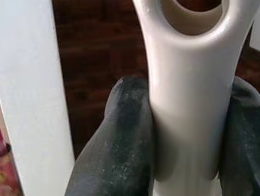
How much distance separates the camera from the spot at (x=197, y=43)? [inches] Answer in a sentence. The camera sees the spot at (x=197, y=43) at a depth of 2.4 inches.
Which is further into the scene, the spot at (x=187, y=41) or the spot at (x=48, y=119)? Answer in a sentence. Comparing the spot at (x=187, y=41) with the spot at (x=48, y=119), the object at greater depth is the spot at (x=48, y=119).
How much distance separates the camera from the spot at (x=19, y=104)? [inches] Answer in a sentence. The distance between the lens and the spot at (x=19, y=104) is 29.1 inches.
distance the broom handle at pixel (x=192, y=46) and the spot at (x=48, y=119)
[inches] Answer in a sentence. The distance from the broom handle at pixel (x=192, y=46) to the spot at (x=48, y=119) is 29.5 inches.
